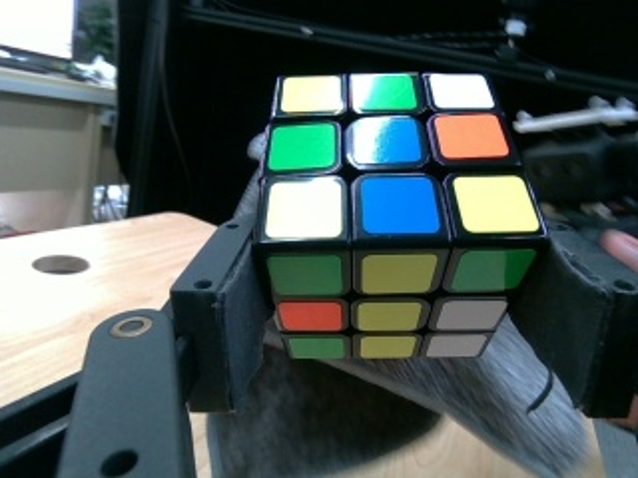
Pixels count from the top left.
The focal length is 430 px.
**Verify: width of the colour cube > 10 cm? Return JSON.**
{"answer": false}

